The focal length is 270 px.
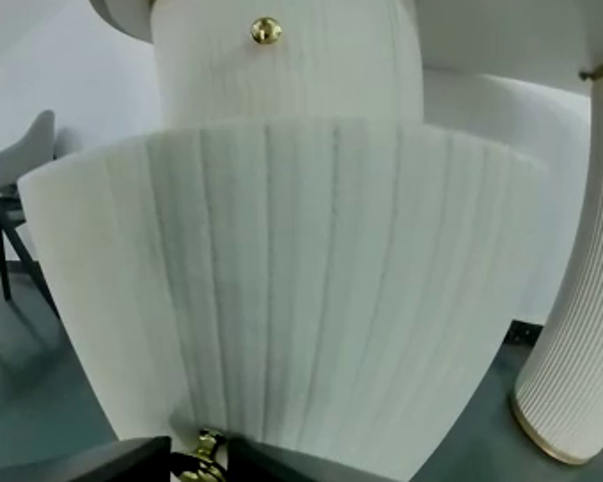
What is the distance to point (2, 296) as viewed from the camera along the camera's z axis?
0.746 meters

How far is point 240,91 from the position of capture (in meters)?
0.256

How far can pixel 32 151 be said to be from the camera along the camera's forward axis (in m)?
0.602

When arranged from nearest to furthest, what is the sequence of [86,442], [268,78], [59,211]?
[59,211] < [268,78] < [86,442]

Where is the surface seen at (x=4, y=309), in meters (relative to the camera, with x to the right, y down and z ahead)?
(-1.247, 0.219, 0.653)

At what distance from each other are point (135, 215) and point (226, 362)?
0.057m

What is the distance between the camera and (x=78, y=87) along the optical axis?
769 millimetres

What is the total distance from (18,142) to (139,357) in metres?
0.997

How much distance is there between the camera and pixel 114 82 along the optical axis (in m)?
0.760

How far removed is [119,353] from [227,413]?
0.048 metres

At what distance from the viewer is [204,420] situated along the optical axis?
0.081 meters

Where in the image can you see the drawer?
(286, 287)

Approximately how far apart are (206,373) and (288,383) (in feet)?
0.099

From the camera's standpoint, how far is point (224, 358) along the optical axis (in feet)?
0.267

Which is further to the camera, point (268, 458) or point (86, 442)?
point (86, 442)

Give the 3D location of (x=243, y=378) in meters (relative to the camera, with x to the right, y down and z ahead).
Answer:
(-0.018, 0.048, 0.084)

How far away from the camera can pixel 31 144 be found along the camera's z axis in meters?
0.592

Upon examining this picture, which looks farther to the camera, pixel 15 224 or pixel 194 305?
pixel 15 224
